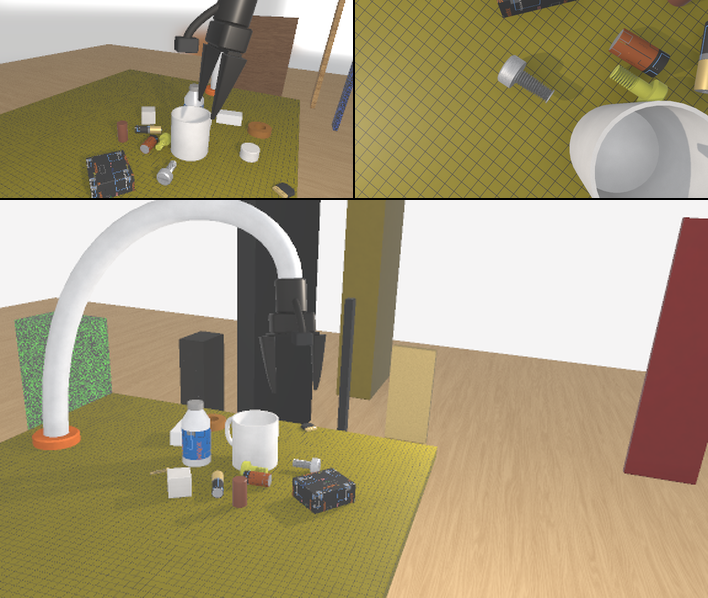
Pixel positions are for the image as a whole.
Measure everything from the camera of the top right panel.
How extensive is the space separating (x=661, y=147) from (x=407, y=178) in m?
0.258

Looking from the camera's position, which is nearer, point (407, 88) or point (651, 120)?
point (651, 120)

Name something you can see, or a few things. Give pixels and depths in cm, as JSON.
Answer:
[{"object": "battery", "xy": [639, 53], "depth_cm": 22.8}, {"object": "bolt", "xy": [522, 78], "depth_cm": 23.4}, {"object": "mug", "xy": [642, 150], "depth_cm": 24.5}]

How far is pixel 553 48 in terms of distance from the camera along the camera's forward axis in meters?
0.255

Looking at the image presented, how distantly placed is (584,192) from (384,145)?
0.212 meters

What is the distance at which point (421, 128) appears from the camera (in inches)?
10.03

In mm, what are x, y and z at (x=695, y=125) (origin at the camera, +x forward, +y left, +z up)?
(171, -114, -19)

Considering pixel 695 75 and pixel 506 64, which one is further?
pixel 695 75

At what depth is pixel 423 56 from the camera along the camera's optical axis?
0.258 metres

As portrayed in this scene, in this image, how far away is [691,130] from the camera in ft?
0.593

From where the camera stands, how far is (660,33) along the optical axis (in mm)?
253

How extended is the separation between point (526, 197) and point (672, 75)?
19.5cm

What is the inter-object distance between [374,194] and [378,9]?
19.6cm

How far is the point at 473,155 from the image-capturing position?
252mm

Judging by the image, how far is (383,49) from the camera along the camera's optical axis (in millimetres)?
259

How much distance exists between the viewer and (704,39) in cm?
24.1

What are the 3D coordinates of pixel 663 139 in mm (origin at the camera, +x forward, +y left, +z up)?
(233, -125, -39)
